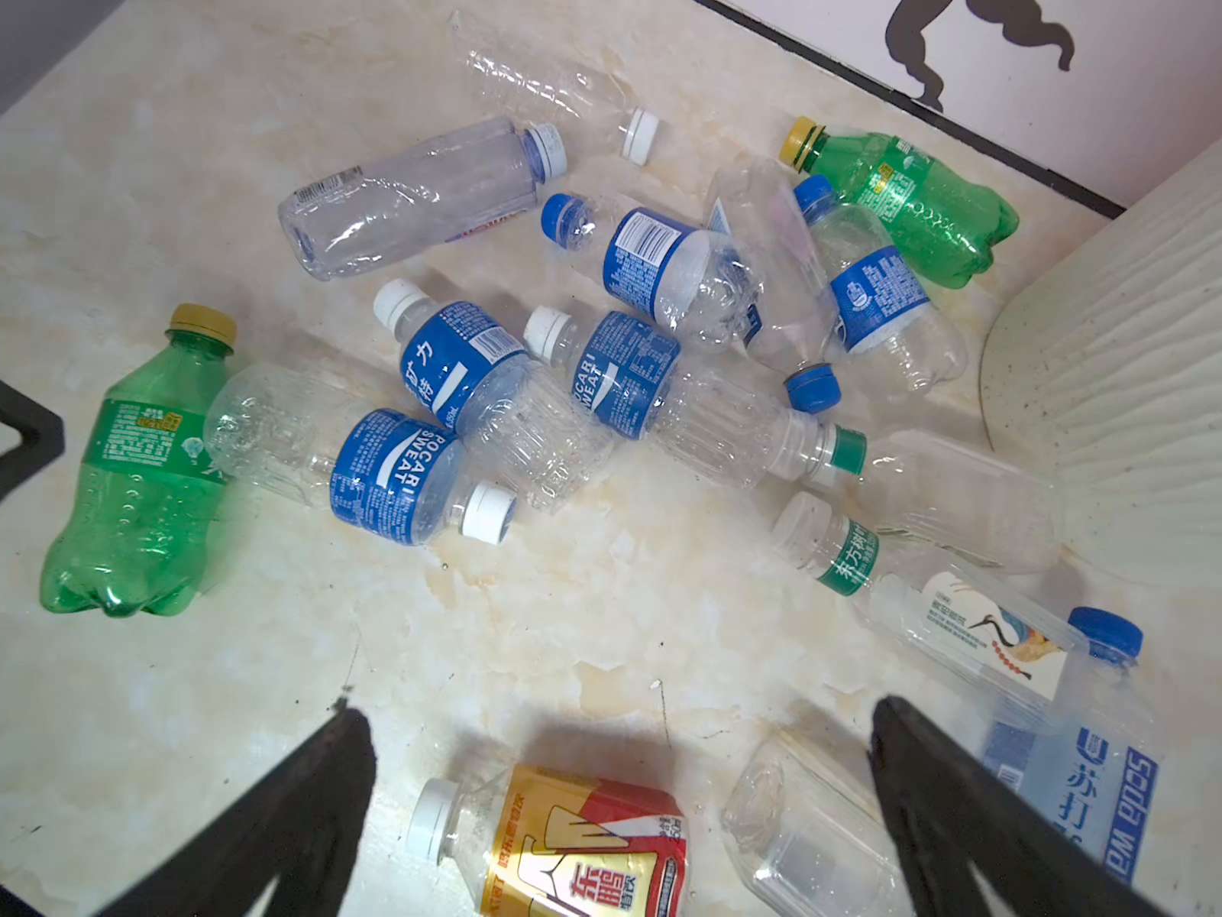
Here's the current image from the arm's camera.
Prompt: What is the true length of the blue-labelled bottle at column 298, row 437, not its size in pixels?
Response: 17.3 centimetres

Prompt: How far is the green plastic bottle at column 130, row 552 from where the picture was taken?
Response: 25.7 centimetres

